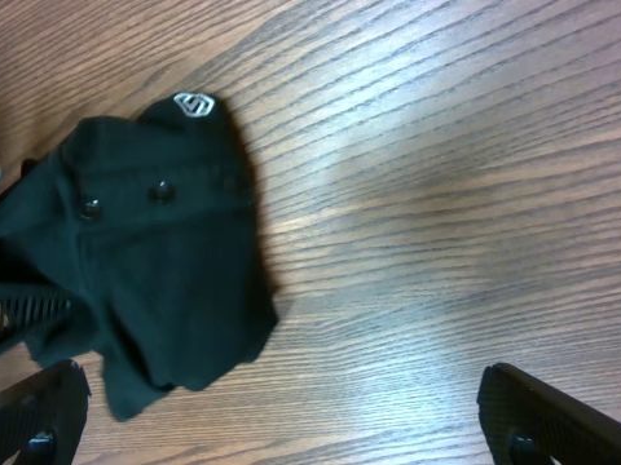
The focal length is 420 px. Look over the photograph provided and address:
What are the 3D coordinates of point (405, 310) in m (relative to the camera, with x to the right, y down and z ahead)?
(0.060, 0.050, 0.273)

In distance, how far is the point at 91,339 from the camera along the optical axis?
0.918 feet

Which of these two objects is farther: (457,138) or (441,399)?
(441,399)

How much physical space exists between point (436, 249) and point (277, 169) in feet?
0.360

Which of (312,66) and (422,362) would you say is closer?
(312,66)

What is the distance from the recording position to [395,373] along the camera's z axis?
28.7 centimetres

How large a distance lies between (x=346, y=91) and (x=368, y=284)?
12.1cm

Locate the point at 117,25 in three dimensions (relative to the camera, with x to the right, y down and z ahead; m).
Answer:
(-0.127, -0.136, 0.265)

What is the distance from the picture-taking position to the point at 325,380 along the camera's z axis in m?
0.300

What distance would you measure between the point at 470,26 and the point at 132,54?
0.676ft

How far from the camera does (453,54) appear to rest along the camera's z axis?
0.753ft

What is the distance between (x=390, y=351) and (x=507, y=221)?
4.37 inches

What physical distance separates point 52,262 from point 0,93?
0.498 feet

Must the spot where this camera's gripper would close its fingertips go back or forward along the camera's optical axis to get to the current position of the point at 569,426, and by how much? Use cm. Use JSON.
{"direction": "back", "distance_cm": 2.5}

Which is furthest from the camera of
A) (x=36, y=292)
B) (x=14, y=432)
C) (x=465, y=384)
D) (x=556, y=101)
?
(x=465, y=384)

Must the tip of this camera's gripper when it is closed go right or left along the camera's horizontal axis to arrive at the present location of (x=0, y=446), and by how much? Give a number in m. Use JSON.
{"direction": "left", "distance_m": 0.043}

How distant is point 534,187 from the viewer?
23.8 centimetres

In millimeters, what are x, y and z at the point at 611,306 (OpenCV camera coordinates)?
(169, 42, 246)

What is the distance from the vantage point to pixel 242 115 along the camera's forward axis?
0.263 meters

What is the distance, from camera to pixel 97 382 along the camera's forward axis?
352 mm

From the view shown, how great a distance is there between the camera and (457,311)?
26.6cm

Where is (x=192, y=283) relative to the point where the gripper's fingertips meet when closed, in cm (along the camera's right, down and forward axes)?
(-6.8, -0.2, 16.7)

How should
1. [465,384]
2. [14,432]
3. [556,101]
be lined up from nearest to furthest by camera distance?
1. [14,432]
2. [556,101]
3. [465,384]

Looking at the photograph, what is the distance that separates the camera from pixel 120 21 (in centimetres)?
26.4

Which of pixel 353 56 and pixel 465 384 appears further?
pixel 465 384

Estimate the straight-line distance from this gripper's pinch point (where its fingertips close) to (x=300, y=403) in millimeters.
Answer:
234

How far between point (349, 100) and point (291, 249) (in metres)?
0.101
